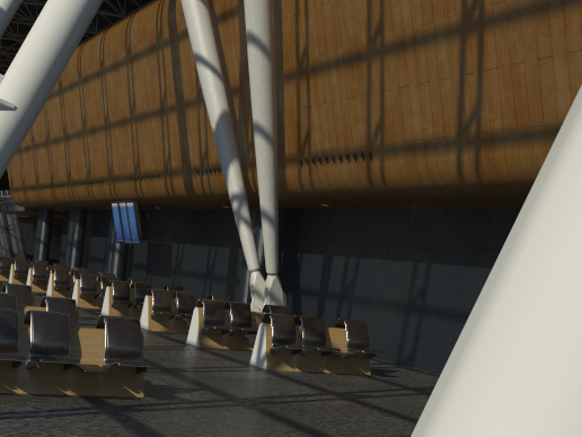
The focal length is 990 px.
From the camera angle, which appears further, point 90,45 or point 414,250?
point 90,45

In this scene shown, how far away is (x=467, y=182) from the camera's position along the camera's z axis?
14.8 meters

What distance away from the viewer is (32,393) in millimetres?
10759

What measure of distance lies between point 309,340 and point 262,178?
5071 millimetres

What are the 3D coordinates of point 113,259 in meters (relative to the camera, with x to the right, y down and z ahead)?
(-6.10, 1.42, 34.75)

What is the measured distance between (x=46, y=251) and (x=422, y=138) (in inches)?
1294

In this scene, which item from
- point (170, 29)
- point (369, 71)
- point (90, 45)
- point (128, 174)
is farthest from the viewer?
point (90, 45)

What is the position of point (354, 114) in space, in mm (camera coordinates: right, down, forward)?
(1120, -1803, 17433)

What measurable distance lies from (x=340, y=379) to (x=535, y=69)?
548cm

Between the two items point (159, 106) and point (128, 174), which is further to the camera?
point (128, 174)

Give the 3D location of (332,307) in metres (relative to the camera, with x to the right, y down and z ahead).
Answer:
(0.91, 1.96, 21.71)

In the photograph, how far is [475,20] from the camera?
46.1 feet

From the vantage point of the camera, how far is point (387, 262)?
1984 cm

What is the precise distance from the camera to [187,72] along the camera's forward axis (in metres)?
24.4

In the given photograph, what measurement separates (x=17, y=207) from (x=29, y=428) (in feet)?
135

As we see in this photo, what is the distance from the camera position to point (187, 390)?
12262mm

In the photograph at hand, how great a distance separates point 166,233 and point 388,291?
45.7 feet

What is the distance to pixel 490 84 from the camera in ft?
45.7

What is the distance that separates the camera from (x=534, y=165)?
1330 cm

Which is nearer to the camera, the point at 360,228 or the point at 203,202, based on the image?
the point at 360,228

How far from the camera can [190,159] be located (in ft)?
82.3

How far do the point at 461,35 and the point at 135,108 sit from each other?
1557cm

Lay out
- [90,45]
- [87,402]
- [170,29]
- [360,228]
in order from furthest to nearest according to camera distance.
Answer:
[90,45] → [170,29] → [360,228] → [87,402]
